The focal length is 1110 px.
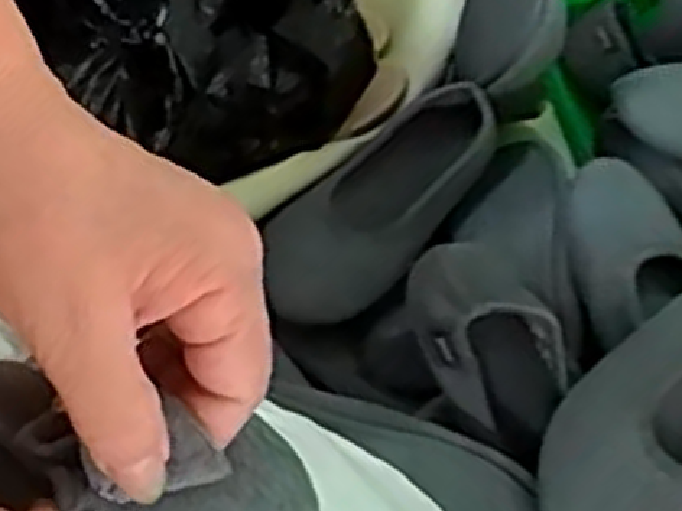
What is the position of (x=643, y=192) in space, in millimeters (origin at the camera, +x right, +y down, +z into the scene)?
(205, -43, 869)

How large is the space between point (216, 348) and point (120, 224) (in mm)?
46

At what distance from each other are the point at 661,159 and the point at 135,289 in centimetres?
69.9

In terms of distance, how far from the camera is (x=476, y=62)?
0.888m

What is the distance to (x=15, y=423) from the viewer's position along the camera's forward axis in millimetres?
333

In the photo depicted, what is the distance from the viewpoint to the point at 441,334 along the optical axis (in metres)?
0.739

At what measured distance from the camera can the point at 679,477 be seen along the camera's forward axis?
0.738 meters

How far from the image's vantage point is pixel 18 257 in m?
0.278

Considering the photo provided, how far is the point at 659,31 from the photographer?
3.328 ft

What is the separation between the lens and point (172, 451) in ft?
1.021

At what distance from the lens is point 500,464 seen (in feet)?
2.462

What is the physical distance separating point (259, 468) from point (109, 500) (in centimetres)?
4.7

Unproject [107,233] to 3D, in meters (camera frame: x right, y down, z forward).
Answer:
(-0.061, -0.006, 0.284)

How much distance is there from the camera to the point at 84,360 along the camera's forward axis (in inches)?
11.07

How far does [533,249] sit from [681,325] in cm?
14.1

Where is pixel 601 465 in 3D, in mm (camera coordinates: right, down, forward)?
(153, 131, 741)
